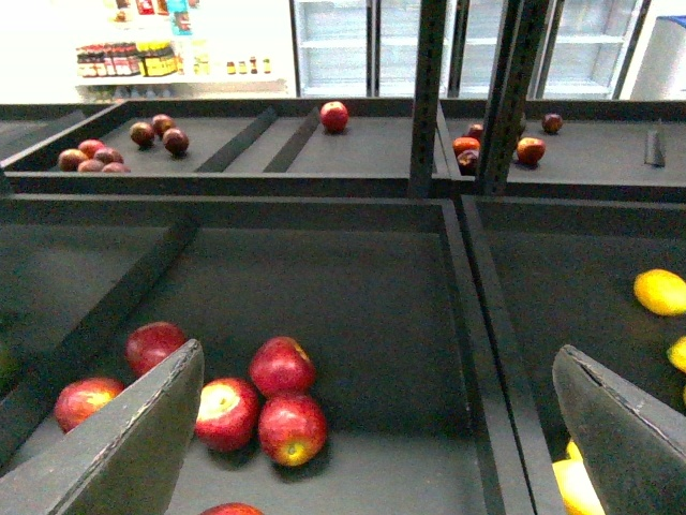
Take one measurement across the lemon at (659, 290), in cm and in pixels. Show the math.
Real size: about 7.2 cm
Edges: (659, 269), (659, 314)
Apparent size = 314 - 269 = 45 px
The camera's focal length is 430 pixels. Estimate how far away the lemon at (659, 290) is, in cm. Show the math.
Depth = focal length * real size / apparent size = 430 * 7.2 / 45 = 68.8 cm
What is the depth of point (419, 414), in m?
0.540
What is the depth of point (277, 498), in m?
0.451
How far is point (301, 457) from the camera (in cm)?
46.2
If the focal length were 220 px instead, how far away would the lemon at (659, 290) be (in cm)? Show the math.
Depth = focal length * real size / apparent size = 220 * 7.2 / 45 = 35.2 cm
